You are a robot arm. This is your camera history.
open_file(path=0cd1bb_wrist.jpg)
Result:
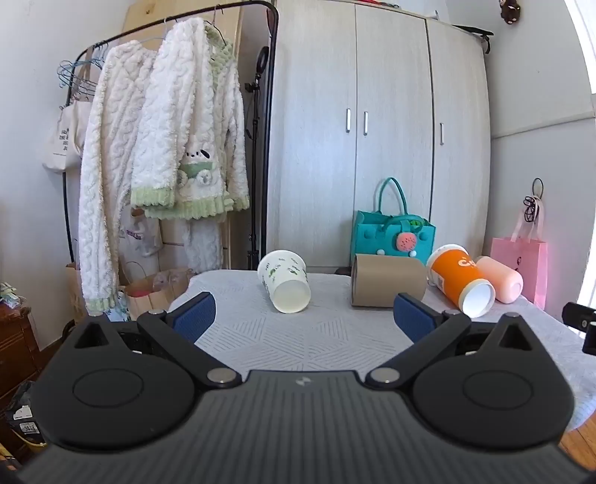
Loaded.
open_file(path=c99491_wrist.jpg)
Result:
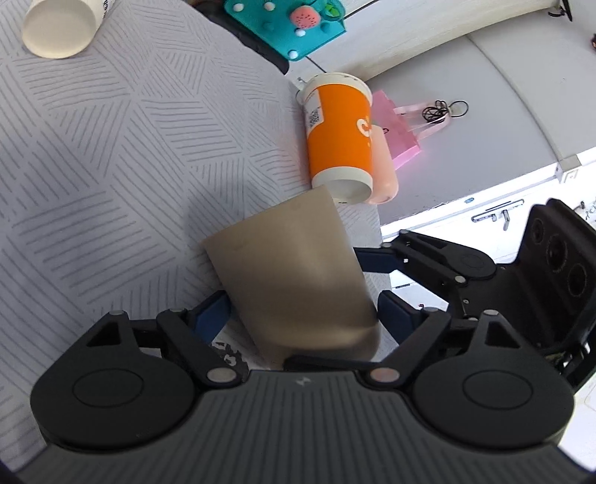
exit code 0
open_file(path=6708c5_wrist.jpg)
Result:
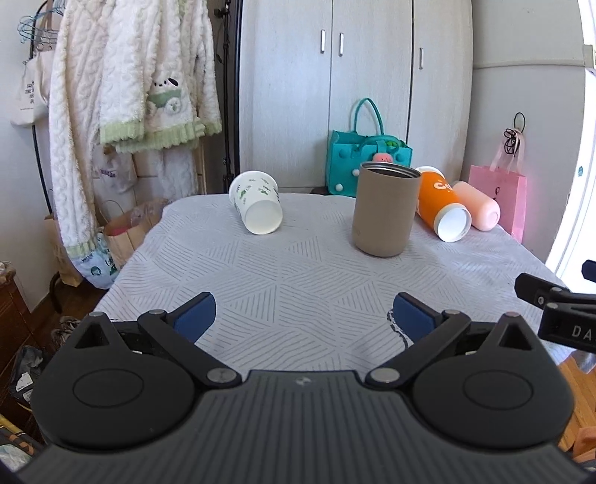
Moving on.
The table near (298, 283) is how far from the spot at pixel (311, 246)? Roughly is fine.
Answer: Straight line: 8 centimetres.
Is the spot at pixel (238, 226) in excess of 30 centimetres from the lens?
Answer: yes
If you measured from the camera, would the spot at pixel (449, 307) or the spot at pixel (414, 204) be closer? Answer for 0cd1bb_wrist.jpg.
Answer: That's the spot at pixel (449, 307).
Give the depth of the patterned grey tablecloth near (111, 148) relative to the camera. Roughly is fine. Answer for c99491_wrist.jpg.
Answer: 12 centimetres from the camera.
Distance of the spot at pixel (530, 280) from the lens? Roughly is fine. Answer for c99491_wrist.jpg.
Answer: I'd estimate 14 centimetres.
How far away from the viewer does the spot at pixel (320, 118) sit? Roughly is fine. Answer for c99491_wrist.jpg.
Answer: 26 centimetres.
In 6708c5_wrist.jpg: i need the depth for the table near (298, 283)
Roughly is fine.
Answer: Close to 28 centimetres.
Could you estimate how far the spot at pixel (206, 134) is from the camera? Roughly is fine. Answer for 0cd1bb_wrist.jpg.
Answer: 73 centimetres.
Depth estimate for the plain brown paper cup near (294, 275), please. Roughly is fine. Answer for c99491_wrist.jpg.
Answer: About 12 centimetres.
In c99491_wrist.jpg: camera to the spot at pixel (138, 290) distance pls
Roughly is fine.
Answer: I'd estimate 11 centimetres.
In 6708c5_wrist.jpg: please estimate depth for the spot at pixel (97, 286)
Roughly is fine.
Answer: The depth is 98 centimetres.
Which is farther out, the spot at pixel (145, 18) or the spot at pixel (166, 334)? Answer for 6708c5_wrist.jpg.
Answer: The spot at pixel (145, 18) sits farther back.
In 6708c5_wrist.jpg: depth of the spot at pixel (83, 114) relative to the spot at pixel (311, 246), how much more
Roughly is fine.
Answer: 25 centimetres, approximately.
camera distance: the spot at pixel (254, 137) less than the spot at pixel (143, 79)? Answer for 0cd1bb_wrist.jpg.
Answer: no
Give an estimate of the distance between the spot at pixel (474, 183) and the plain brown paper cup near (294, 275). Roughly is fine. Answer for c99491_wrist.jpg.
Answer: Just about 83 centimetres.
